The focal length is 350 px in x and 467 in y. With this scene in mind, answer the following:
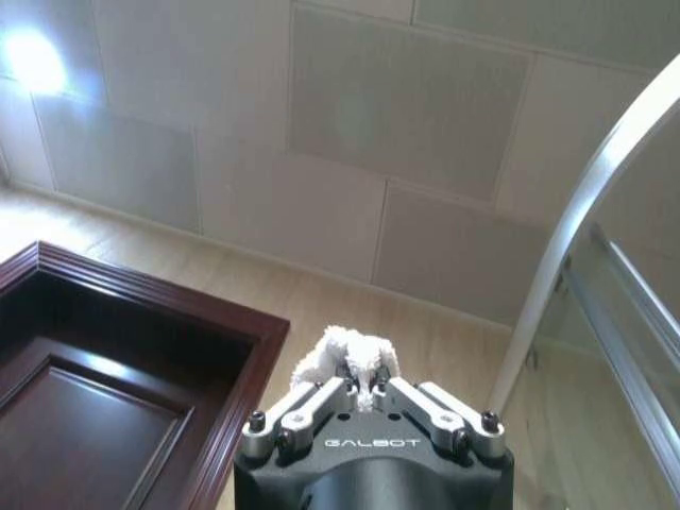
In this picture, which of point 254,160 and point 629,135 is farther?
point 254,160

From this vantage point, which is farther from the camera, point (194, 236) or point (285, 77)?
point (194, 236)

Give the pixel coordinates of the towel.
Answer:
[342,352]

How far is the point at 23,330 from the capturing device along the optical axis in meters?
0.975

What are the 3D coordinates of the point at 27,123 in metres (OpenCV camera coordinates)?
(-1.091, -0.356, 1.191)

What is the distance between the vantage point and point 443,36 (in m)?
0.836

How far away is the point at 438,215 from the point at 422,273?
15.3cm

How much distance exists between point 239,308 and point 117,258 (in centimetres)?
45.5

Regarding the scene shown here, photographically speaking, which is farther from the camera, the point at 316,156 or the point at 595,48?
the point at 316,156

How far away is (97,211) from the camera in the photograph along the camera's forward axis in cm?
124.8

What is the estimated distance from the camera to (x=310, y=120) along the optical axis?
0.978m

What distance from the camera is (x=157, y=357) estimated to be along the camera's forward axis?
986mm

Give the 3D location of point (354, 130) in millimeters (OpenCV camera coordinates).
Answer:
(32, -274, 962)

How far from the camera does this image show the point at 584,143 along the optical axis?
0.843m

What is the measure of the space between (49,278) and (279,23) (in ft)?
2.823

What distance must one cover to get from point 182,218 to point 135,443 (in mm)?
579

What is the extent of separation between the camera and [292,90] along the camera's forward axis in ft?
3.139

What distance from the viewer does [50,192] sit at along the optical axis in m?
1.282
